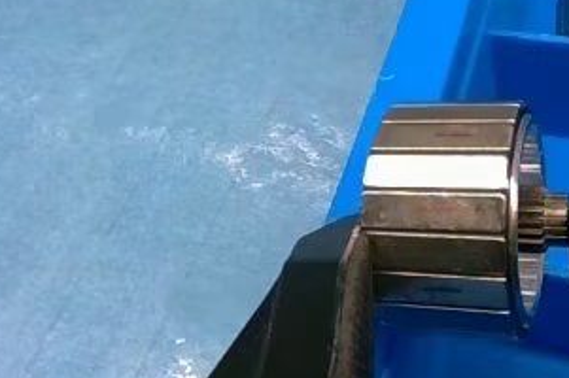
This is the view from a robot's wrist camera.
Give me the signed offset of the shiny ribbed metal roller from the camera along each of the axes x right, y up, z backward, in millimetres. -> (7, -11, -93)
